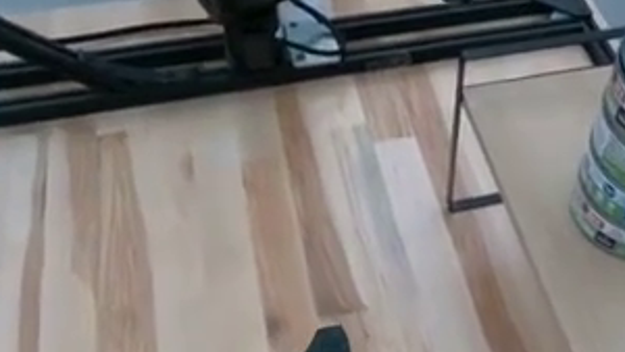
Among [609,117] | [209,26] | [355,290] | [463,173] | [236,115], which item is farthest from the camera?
[209,26]

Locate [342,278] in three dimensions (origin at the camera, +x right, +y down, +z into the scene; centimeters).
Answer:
(2.7, 9.0, 59.6)

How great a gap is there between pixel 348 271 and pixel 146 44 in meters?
0.365

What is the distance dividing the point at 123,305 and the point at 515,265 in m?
0.340

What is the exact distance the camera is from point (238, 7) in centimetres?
68.8

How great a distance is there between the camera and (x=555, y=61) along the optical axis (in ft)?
2.480

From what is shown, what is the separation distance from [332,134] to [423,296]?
0.214 m

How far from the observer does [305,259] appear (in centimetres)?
61.4

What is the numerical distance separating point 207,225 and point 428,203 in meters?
0.205

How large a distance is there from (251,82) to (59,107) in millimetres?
190

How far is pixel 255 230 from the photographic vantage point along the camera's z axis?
0.641 m

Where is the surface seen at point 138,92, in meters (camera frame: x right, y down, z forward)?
(-0.172, -0.082, 0.751)

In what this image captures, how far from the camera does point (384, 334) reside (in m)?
0.555

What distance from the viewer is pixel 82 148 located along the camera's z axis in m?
0.728

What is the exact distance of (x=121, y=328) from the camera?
0.588 m

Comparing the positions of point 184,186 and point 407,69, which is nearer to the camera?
point 184,186

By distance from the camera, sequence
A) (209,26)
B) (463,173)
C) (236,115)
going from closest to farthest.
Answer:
(463,173), (236,115), (209,26)

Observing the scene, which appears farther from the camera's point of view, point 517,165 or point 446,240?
point 446,240

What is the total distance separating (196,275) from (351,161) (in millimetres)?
186

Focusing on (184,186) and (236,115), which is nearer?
(184,186)

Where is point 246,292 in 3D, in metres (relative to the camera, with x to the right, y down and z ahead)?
(-0.055, 0.101, 0.598)

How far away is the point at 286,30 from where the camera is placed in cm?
77.2

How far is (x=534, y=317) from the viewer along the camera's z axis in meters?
0.548
